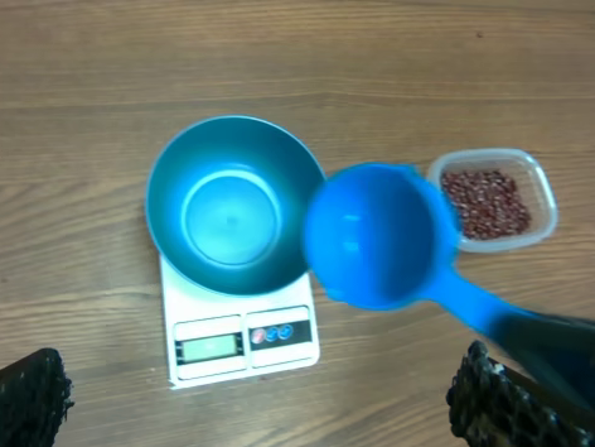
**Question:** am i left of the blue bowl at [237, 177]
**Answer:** no

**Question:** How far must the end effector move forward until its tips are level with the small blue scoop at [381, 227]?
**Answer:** roughly 6.1 inches

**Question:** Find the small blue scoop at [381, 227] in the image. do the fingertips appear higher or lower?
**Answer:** lower

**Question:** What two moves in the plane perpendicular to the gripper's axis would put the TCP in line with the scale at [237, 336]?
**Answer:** 1.2 inches left and 8.2 inches down

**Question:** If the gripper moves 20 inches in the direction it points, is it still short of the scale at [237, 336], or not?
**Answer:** no

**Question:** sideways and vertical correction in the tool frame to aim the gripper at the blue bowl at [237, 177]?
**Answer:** 1.3 inches left and 2.8 inches down

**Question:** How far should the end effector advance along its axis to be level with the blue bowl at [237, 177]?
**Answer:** roughly 13.4 inches

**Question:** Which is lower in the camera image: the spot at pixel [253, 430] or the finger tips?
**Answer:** the spot at pixel [253, 430]

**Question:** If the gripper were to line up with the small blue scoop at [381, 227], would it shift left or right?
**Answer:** right

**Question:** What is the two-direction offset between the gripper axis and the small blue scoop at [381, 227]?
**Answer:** 2.7 inches right and 1.5 inches down

